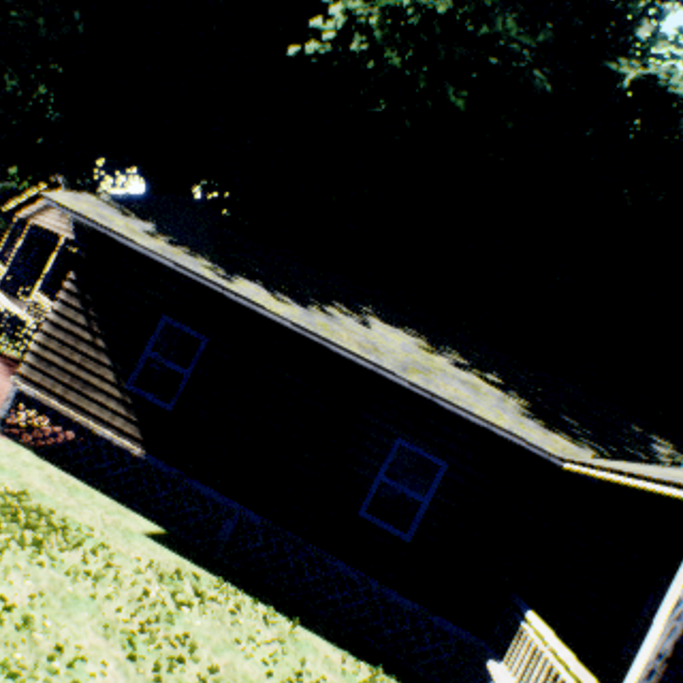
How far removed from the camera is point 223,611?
33.5 feet

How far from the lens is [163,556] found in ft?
36.5

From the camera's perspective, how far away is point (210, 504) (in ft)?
41.5

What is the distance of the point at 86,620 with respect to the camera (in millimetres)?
7676

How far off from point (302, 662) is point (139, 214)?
9023mm

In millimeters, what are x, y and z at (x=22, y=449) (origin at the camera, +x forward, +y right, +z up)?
(12606, -6203, -2091)

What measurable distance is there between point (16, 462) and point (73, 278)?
3706 millimetres

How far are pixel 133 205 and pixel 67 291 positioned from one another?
247cm

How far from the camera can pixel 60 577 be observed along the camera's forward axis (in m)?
8.35

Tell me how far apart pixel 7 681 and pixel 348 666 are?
6.21 metres

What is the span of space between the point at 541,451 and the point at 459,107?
7.12m

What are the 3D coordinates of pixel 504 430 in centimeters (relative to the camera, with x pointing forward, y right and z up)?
(1138, 257, -144)

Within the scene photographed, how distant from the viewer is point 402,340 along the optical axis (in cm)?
1391

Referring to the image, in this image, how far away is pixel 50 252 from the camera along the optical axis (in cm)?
4098

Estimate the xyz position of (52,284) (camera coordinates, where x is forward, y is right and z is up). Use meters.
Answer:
(38.49, -17.09, 3.29)

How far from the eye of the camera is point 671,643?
750 cm

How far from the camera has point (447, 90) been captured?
14093 mm
